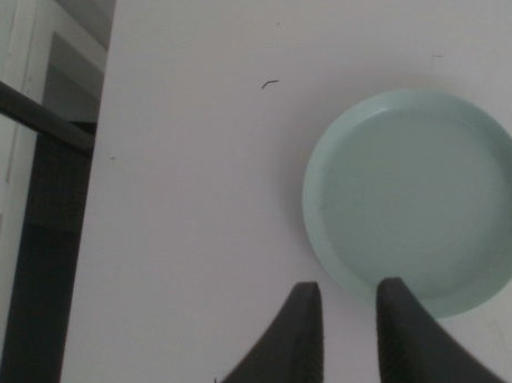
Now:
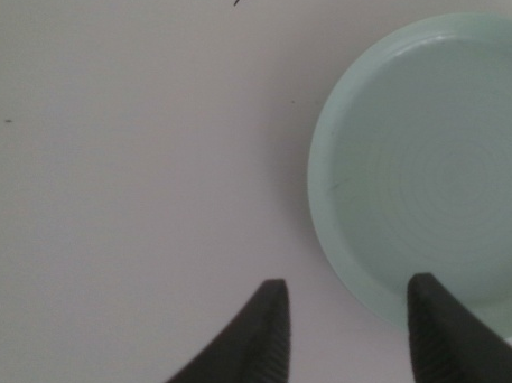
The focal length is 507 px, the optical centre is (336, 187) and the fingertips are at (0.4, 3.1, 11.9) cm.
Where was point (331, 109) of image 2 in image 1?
[320, 151]
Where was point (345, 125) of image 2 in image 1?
[331, 164]
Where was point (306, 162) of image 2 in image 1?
[305, 190]
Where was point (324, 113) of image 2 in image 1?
[315, 154]
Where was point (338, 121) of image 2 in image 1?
[326, 160]
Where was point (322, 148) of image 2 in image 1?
[314, 178]
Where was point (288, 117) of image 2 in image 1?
[293, 159]
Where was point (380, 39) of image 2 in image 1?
[353, 106]
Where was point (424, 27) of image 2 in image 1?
[384, 98]
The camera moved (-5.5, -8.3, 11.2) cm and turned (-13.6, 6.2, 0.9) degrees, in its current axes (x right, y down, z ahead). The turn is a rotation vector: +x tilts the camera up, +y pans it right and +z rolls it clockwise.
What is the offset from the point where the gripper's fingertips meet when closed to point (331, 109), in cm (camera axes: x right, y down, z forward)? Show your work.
Same point in image 1: (320, 151)
Lens distortion: small
With the camera's turn undone = (320, 151) rotated by (13.6, -6.2, -0.9) degrees = (261, 25)
Disparity in y = 25 - 109 = -84 px
Pixels from centre = 25 - 187 = -162 px
Depth = (focal length * move down - pixels from centre * move ahead) / disparity = (507 * (-8.3) - (-162) * 11.2) / (-84) = (-4208.1 - (-1814.4)) / (-84) = -2393.7 / (-84) = 28.5 cm
Right of the camera = (x - centre x) * depth / focal length = (331 - 336) * 28.5 / 507 = -0.3 cm
Down from the camera = (y - centre y) * depth / focal length = (109 - 187) * 28.5 / 507 = -4.4 cm
Offset = (right, down, depth) - fingertips = (-0.3, -4.4, 28.5) - (0.4, 3.1, 11.9) = (-0.7, -7.5, 16.6) cm
Would the fingertips close on that exact spot? no
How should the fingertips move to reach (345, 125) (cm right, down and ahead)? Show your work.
Same point in image 1: (331, 164)
Lens distortion: small
With the camera's turn undone = (331, 164) rotated by (13.6, -6.2, -0.9) degrees = (273, 40)
Disparity in y = 40 - 125 = -85 px
Pixels from centre = 40 - 187 = -147 px
Depth = (focal length * move down - pixels from centre * move ahead) / disparity = (507 * (-8.3) - (-147) * 11.2) / (-85) = (-4208.1 - (-1646.4)) / (-85) = -2561.7 / (-85) = 30.1 cm
Right of the camera = (x - centre x) * depth / focal length = (345 - 336) * 30.1 / 507 = 0.5 cm
Down from the camera = (y - centre y) * depth / focal length = (125 - 187) * 30.1 / 507 = -3.7 cm
Offset = (right, down, depth) - fingertips = (0.5, -3.7, 30.1) - (0.4, 3.1, 11.9) = (0.1, -6.8, 18.2) cm
Would the fingertips close on that exact spot? no
